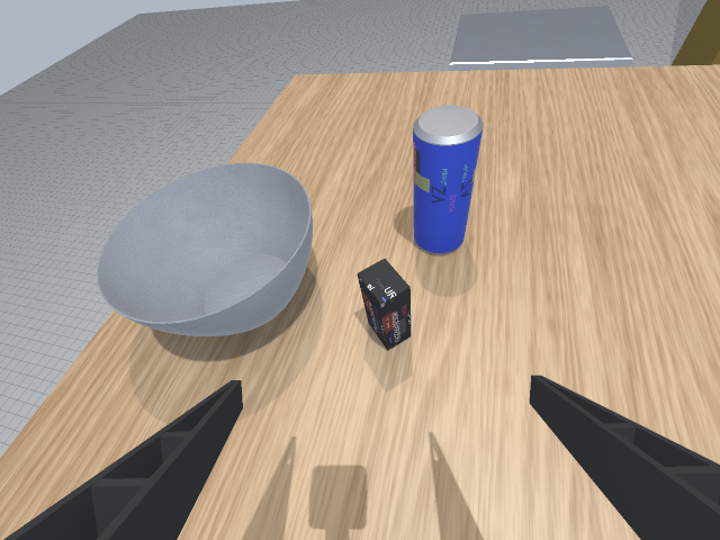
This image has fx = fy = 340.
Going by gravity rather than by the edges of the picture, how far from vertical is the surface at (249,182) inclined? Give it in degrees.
15 degrees.
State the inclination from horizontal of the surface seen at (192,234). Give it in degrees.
64 degrees.
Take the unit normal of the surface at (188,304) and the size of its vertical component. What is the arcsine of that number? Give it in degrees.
33 degrees.
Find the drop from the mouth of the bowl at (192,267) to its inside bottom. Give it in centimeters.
9.1 cm.
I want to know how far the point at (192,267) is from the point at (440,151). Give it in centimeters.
27.0 cm.
